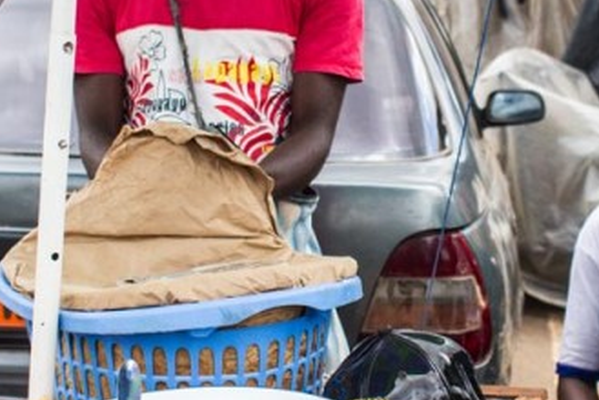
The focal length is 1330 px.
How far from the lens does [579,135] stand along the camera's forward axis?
25.8 ft

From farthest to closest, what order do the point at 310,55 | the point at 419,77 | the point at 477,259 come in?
the point at 419,77 → the point at 477,259 → the point at 310,55

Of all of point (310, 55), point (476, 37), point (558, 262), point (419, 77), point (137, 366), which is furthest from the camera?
point (476, 37)

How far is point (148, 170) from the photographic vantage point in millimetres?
2354

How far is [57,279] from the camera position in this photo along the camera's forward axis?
2.13 meters

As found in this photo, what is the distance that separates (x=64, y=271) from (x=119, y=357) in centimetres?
22

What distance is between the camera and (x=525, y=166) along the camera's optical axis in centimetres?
799

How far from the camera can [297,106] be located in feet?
9.10

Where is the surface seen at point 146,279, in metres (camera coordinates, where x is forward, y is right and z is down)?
(2.28, -0.26, 0.13)

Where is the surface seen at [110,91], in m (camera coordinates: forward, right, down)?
(2.83, -0.40, -0.23)

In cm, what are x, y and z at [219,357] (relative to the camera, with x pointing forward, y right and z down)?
(217, -13, 25)

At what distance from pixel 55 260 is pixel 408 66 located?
75.4 inches

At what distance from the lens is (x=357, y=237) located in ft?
10.5

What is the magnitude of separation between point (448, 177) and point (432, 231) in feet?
0.73

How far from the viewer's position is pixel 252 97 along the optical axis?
2.79m

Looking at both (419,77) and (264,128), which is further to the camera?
(419,77)

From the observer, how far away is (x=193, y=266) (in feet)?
7.56

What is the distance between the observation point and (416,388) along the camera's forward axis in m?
2.21

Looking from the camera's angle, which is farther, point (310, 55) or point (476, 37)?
point (476, 37)

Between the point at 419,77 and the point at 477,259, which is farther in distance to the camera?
the point at 419,77

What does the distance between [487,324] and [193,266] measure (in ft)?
3.78

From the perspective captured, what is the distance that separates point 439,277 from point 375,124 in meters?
0.62

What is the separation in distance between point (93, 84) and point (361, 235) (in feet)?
2.49
